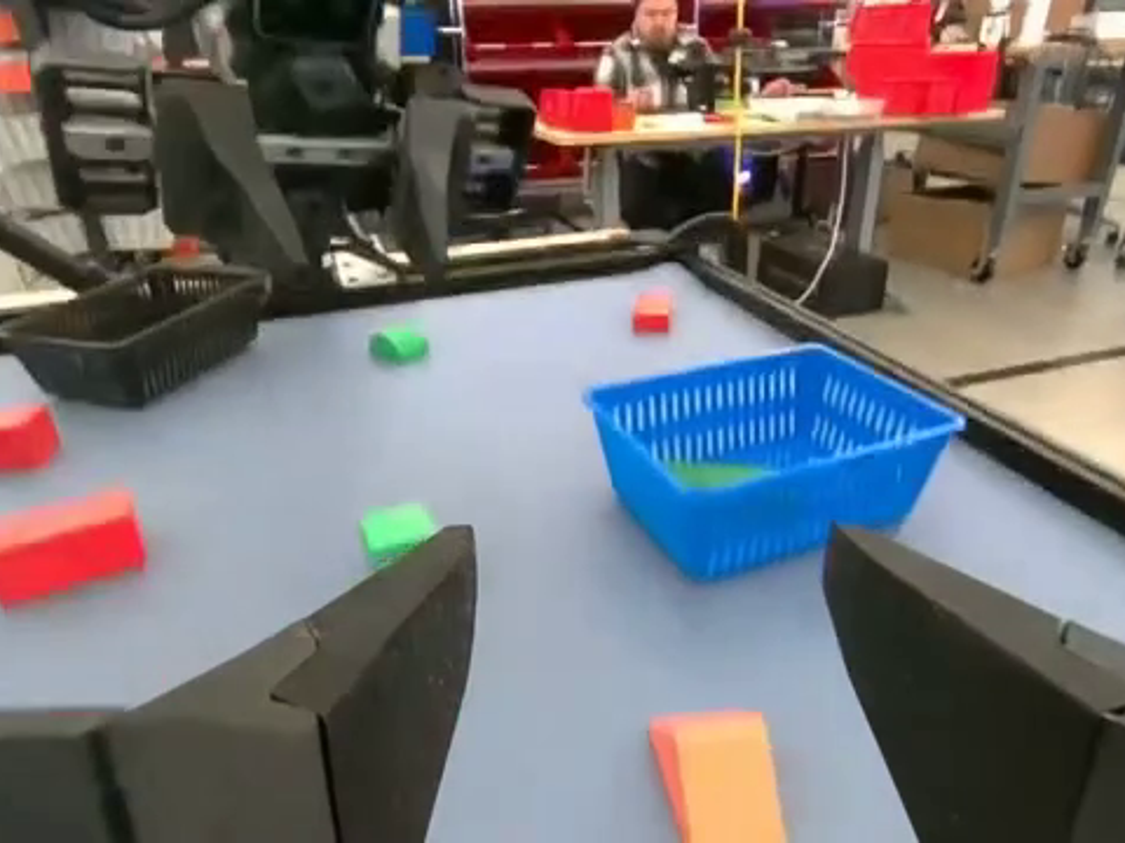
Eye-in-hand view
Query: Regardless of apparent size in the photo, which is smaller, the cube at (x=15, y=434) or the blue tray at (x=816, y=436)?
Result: The cube
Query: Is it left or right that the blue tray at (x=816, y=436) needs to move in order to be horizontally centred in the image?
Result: Left
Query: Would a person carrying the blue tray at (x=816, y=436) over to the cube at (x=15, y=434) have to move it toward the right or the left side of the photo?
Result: Left
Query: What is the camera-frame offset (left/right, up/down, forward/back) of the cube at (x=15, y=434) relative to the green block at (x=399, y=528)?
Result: Left 24.4 cm, then up 3.9 cm, then forward 10.0 cm
